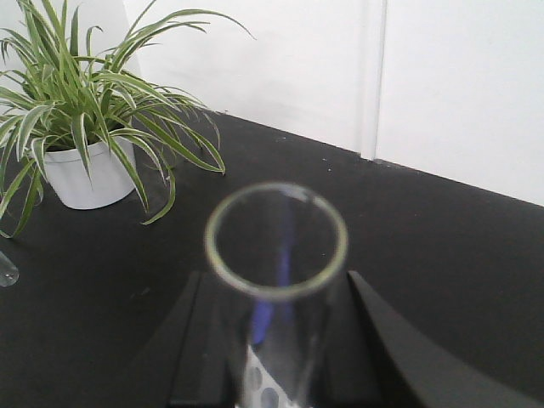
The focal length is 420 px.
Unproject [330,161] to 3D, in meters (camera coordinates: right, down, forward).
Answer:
(0.114, -0.054, 0.837)

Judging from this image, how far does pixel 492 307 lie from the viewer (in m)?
0.530

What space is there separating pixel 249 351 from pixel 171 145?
76.2 centimetres

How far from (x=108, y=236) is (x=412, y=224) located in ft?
1.589

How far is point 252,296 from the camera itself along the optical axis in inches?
3.15

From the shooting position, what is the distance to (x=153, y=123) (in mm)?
783

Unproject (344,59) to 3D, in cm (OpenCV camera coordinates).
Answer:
(13.2, -23.8, 78.0)

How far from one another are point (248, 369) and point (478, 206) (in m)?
0.690

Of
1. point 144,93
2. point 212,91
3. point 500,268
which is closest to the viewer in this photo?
point 500,268

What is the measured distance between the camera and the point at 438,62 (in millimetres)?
677

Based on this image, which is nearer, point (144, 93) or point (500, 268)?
point (500, 268)

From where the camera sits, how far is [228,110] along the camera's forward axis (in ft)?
3.407

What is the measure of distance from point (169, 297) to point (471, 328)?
380 millimetres

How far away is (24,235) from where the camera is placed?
697 millimetres

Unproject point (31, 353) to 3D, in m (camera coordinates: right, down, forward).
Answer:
(-0.288, 0.196, 0.506)

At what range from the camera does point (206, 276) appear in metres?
0.114

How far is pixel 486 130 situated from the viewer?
68.0 centimetres

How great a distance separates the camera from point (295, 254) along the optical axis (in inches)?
4.14

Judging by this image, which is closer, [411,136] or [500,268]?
[500,268]

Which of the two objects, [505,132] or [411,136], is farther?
[411,136]

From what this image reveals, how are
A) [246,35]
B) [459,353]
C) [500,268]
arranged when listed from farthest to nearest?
1. [246,35]
2. [500,268]
3. [459,353]

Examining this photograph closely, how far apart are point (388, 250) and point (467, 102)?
10.78 inches

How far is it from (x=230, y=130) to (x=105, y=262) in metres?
0.443
